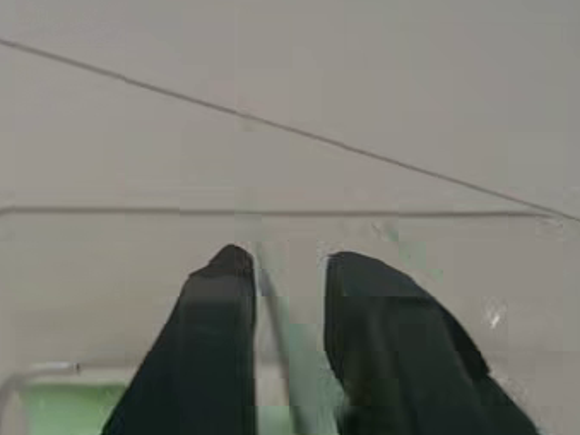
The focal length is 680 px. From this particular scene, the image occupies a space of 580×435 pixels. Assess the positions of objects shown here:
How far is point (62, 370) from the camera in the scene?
0.164m

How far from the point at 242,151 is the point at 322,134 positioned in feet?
0.124

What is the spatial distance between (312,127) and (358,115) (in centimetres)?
2.5

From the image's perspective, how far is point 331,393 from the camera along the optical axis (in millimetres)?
88

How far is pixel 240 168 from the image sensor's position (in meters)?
0.254

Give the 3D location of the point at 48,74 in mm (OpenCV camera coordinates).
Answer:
(-105, -62, 286)

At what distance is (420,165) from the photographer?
0.904ft

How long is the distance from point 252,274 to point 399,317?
0.069 feet

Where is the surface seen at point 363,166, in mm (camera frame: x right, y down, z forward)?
(28, -20, 268)

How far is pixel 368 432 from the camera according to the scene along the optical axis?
0.069 meters

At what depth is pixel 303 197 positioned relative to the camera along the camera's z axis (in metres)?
0.246

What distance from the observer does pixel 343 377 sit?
7.8cm

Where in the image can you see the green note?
[279,317]

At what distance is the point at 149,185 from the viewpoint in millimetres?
237

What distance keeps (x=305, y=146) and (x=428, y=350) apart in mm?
205
